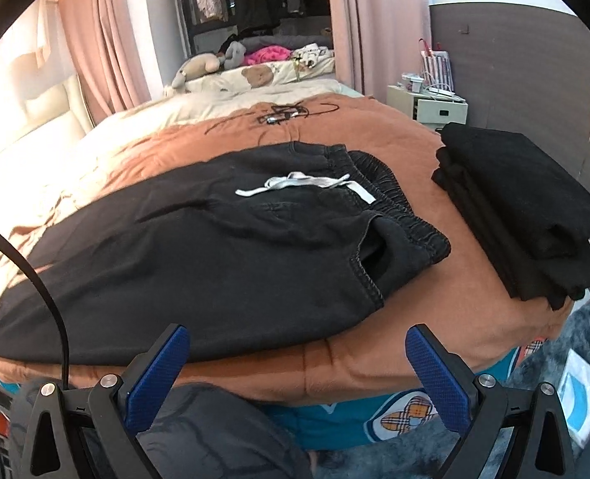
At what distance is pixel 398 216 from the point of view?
0.307m

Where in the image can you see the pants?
(259,242)

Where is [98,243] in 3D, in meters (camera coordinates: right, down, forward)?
(-0.340, 0.001, 0.363)

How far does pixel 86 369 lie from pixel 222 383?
0.181m

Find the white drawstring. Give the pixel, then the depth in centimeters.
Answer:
(301,183), 40.2 centimeters

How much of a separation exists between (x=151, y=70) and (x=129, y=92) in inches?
7.25

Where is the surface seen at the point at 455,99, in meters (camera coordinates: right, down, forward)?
(0.919, -0.830, 1.164)

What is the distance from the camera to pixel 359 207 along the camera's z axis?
33.2cm

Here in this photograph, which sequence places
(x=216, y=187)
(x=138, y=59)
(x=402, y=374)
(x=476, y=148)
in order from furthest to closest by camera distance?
(x=138, y=59)
(x=216, y=187)
(x=476, y=148)
(x=402, y=374)

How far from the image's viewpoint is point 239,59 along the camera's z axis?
55.46 inches

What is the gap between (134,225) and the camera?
376mm

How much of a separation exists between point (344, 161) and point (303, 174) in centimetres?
7.6

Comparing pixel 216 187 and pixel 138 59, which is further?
pixel 138 59

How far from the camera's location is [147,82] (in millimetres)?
1192

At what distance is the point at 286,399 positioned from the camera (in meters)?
0.205

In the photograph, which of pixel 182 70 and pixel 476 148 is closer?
pixel 476 148

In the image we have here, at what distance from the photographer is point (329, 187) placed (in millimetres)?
379

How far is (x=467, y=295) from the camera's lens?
0.239 m

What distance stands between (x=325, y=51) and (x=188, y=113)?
3.438 ft
